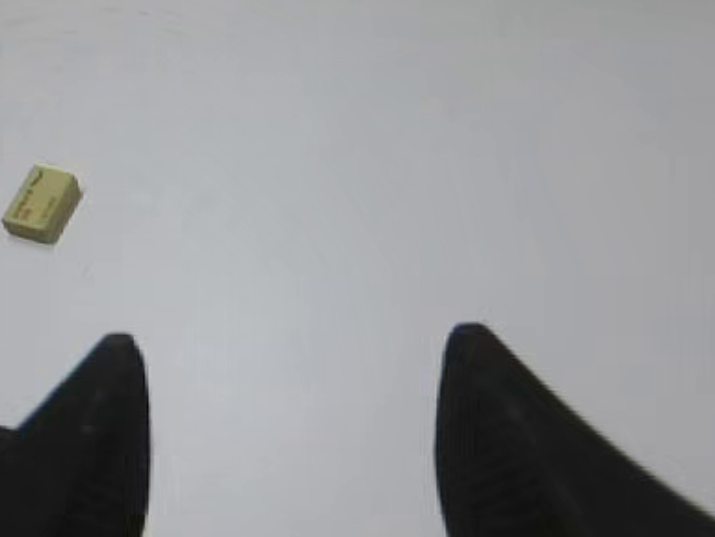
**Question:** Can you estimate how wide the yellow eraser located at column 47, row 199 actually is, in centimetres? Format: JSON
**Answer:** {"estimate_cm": 2.4}

